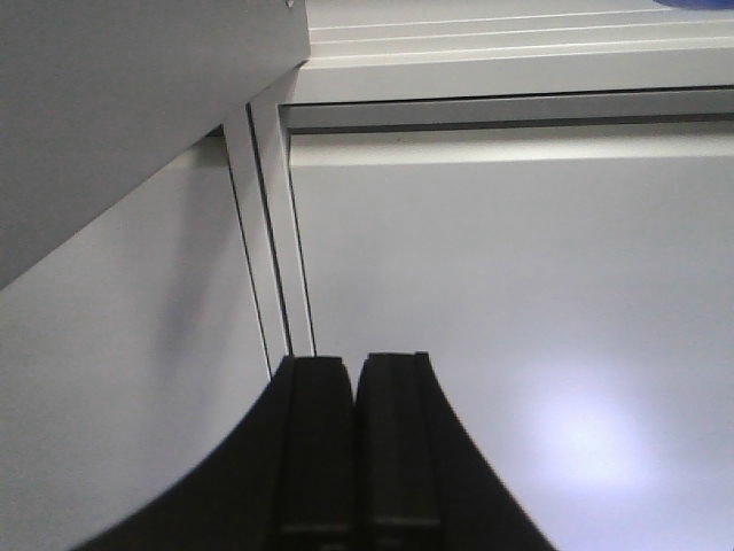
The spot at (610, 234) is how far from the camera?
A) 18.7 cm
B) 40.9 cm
B)
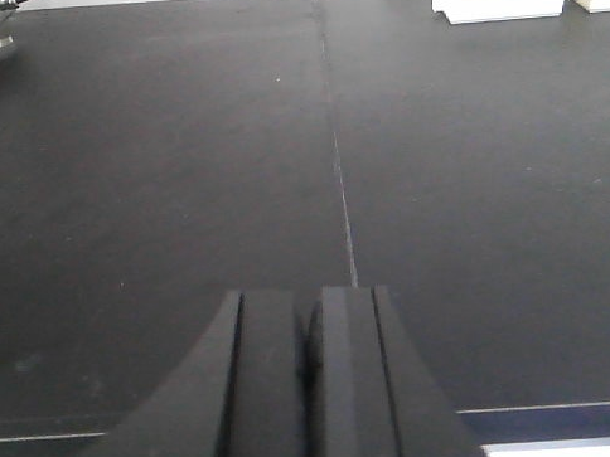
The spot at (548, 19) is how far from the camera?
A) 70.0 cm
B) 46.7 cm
A)
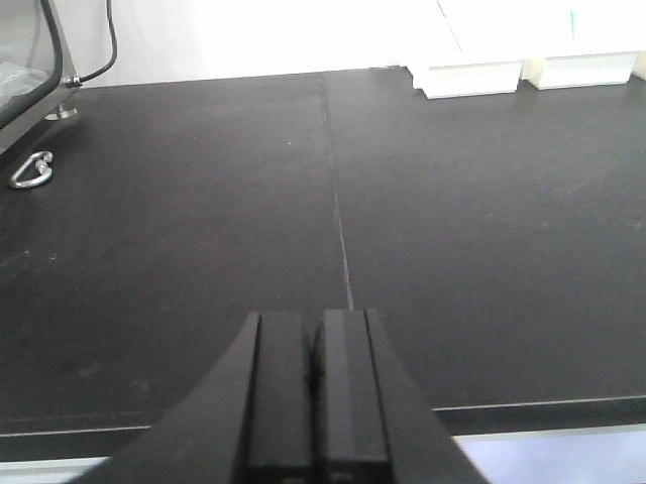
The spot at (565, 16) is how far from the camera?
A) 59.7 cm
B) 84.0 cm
B)
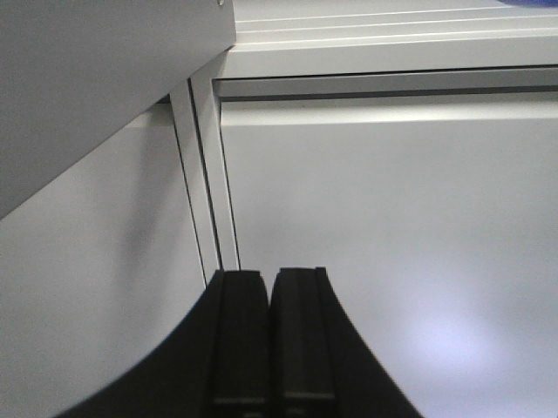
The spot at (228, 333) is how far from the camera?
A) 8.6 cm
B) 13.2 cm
A)
